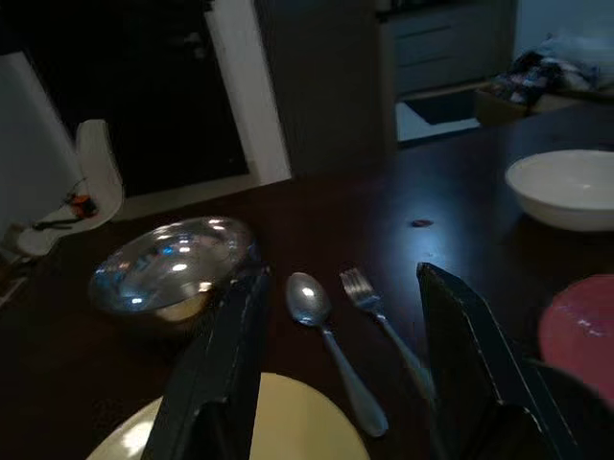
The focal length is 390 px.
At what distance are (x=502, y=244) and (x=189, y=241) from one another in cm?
34.9

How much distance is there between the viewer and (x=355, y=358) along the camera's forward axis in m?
0.331

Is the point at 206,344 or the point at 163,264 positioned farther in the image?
the point at 163,264

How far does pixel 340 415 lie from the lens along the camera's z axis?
26.1 cm

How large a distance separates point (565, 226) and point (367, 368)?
26.8 centimetres

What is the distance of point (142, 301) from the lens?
0.388m

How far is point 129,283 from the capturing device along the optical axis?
0.399 metres

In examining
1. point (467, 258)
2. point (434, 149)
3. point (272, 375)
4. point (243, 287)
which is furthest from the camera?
point (434, 149)

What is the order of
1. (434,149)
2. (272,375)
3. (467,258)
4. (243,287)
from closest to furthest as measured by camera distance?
(243,287) < (272,375) < (467,258) < (434,149)

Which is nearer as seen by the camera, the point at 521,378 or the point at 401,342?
the point at 521,378

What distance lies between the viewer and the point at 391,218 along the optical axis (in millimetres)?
517

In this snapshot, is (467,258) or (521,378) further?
(467,258)

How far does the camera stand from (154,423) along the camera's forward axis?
0.206 feet

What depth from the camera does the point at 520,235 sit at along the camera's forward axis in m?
0.433

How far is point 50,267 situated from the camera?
22.05 inches

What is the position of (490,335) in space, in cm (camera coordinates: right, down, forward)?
(3.5, 2.1, 7.6)

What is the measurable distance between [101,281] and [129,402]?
12.4 centimetres

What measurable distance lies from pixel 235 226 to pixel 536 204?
0.331 metres

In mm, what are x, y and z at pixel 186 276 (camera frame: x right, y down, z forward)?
(-136, 52, 426)

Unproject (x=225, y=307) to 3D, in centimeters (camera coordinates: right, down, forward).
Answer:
(-1.9, 1.7, 8.5)

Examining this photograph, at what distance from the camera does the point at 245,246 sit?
1.321 feet

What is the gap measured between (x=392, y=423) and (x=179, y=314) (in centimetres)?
19.3
